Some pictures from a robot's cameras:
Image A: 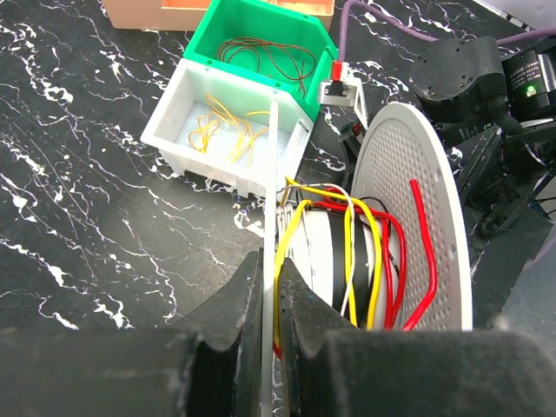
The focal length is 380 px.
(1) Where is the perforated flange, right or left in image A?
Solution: right
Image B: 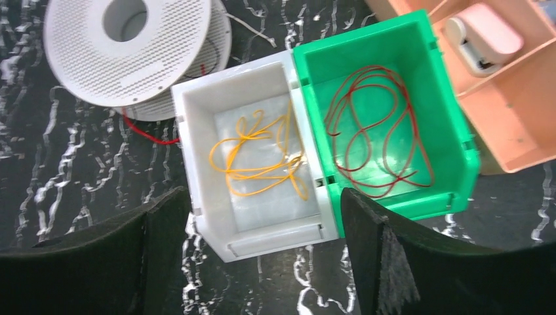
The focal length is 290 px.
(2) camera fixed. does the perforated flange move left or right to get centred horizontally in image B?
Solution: right
